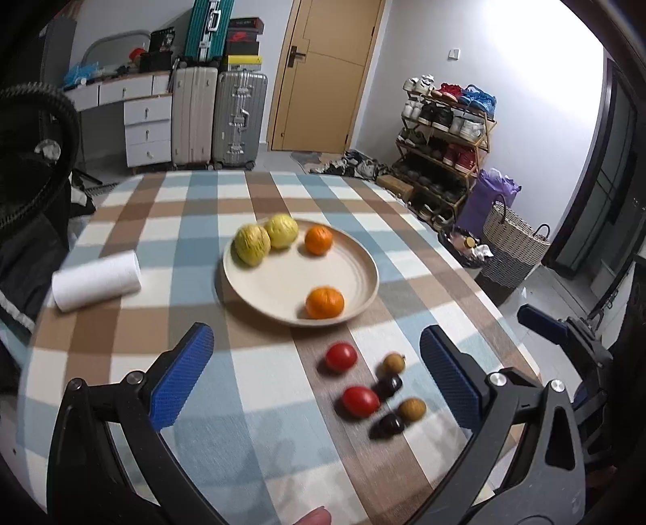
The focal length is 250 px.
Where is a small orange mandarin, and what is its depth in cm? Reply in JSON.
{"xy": [324, 303], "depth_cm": 29.3}
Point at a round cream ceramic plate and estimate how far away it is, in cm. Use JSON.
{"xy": [279, 285], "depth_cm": 34.8}
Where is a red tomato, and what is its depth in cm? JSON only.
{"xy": [362, 402], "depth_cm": 21.1}
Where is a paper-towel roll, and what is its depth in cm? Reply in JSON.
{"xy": [108, 278], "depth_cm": 23.8}
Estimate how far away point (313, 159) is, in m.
2.50
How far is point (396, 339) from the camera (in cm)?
31.1
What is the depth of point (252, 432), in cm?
18.6
